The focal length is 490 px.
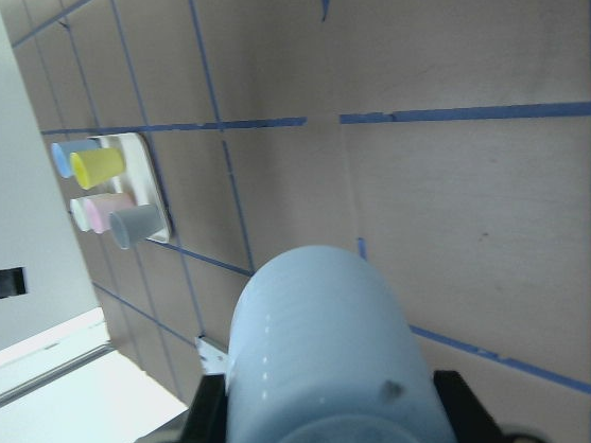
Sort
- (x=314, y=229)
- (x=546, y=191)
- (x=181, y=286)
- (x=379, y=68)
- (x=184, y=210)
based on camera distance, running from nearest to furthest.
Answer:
(x=546, y=191) → (x=379, y=68) → (x=314, y=229) → (x=184, y=210) → (x=181, y=286)

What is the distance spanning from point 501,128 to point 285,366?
0.343 m

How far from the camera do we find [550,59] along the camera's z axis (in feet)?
1.151

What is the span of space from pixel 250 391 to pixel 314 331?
2.2cm

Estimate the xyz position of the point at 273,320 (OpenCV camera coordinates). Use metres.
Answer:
(-0.006, 0.029, 0.142)

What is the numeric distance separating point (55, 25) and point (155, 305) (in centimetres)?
66.6

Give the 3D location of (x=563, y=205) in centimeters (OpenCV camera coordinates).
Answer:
(20.8, -1.3, 37.9)

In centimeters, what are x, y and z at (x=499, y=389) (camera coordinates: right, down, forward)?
(20.3, 16.7, 48.9)

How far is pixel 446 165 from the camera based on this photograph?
44.6cm

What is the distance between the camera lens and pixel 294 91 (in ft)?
1.847

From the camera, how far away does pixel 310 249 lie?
0.181 metres

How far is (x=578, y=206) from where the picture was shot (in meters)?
0.371

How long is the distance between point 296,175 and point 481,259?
25.1 centimetres

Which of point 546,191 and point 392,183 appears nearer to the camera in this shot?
point 546,191

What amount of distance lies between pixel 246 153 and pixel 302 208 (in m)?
0.121

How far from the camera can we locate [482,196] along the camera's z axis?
0.430 m

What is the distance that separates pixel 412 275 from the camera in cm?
52.5

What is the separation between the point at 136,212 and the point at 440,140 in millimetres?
658

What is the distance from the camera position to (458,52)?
1.312 feet

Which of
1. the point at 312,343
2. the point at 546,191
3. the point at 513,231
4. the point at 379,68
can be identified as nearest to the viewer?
the point at 312,343

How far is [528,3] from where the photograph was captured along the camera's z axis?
0.348 metres

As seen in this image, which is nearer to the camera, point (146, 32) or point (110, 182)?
point (146, 32)

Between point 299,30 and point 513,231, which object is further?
point 299,30
